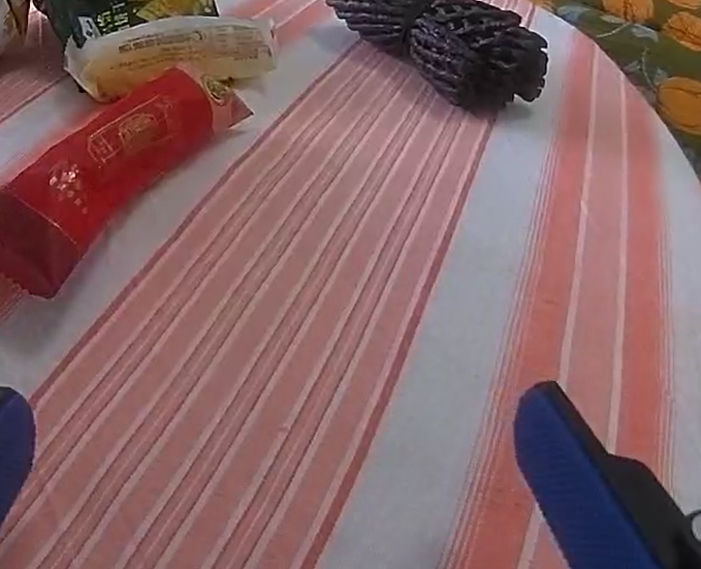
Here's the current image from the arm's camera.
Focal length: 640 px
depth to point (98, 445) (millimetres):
145
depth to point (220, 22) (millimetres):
261
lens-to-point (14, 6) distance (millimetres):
256
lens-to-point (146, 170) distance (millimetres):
201
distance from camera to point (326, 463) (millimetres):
151
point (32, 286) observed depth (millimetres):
156
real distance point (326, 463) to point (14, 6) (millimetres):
259
